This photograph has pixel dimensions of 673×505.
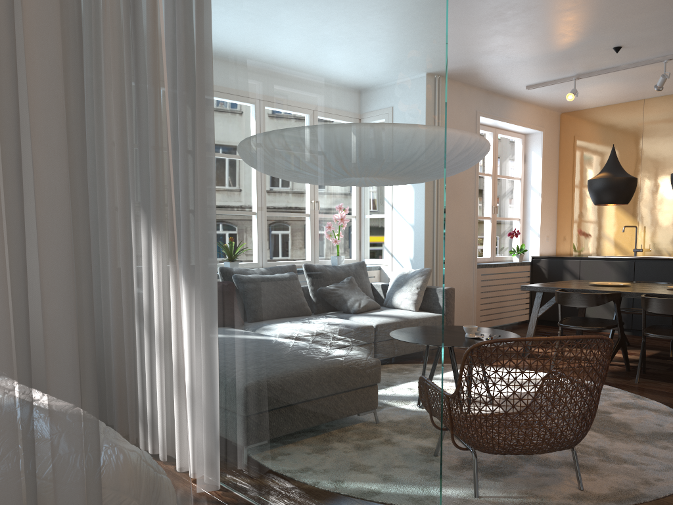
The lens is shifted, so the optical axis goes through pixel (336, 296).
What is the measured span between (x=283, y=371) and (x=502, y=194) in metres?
53.6

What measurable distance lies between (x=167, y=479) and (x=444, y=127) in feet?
3.73

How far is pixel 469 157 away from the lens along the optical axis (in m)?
3.11

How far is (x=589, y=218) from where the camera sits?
762cm

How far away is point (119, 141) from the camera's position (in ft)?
3.26

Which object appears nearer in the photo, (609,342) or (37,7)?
(37,7)

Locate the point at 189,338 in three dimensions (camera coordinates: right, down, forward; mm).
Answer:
(-637, 182, 2518)

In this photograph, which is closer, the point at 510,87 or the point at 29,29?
the point at 29,29

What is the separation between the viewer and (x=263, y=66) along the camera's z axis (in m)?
2.19

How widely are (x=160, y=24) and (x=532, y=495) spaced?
228 cm

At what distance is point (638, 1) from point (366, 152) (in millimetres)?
3523

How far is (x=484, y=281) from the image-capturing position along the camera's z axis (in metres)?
6.94

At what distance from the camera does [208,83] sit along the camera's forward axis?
2326mm

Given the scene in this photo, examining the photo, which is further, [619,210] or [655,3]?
[619,210]

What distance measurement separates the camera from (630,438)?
10.5 feet

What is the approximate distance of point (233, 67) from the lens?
2.34 meters

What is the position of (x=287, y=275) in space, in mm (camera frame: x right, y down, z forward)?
(-183, -78, 2169)

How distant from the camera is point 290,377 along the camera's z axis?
7.21 feet

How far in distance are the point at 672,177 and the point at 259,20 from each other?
402 centimetres

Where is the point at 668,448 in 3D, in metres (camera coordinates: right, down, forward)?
(1.74, 0.80, 3.04)

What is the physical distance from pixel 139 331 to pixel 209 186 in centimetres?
142

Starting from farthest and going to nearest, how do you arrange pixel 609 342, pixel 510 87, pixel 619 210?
pixel 619 210, pixel 510 87, pixel 609 342

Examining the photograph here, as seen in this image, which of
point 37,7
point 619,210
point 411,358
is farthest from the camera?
point 619,210
